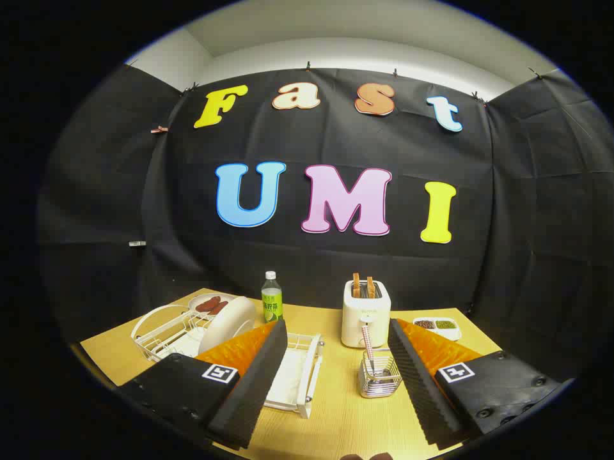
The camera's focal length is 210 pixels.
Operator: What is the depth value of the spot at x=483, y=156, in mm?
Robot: It's roughly 719mm from the lens.
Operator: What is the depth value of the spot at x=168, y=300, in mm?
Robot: It's roughly 879mm from the lens.
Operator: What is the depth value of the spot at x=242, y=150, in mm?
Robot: It's roughly 851mm from the lens.
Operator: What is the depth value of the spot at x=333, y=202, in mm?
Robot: It's roughly 812mm from the lens.
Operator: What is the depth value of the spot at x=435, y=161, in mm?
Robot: It's roughly 759mm from the lens.
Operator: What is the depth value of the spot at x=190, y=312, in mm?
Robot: It's roughly 521mm from the lens.
